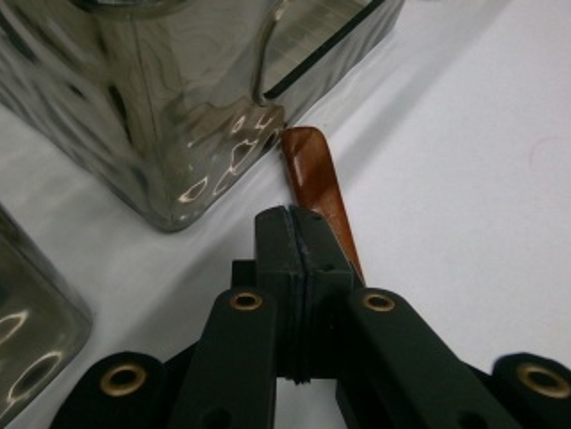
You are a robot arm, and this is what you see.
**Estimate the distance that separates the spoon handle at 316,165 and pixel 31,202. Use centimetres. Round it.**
About 9 cm, straight-line.

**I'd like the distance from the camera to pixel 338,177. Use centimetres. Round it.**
That's 14 cm.

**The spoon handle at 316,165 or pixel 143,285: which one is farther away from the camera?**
The spoon handle at 316,165 is further away.

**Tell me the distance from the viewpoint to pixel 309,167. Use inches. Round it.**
Its depth is about 5 in.

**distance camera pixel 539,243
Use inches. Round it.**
6 in from the camera.

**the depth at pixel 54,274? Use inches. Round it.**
It's about 3 in away.

